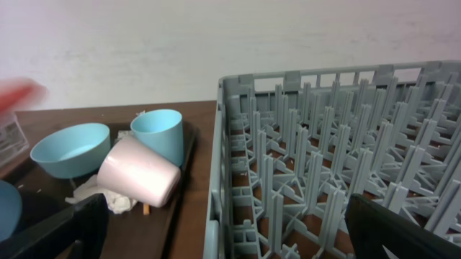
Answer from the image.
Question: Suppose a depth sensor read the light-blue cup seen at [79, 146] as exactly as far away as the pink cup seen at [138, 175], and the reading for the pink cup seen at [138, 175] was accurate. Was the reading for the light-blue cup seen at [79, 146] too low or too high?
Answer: too low

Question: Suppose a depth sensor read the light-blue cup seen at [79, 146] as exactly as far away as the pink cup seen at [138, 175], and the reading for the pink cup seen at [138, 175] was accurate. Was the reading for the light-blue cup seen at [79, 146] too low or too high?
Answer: too low

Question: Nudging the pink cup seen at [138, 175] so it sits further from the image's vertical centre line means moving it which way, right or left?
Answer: left

